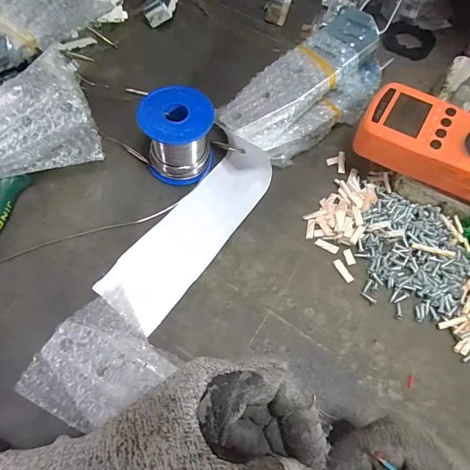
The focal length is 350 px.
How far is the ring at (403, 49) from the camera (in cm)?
43.2
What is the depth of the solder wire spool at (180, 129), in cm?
32.1
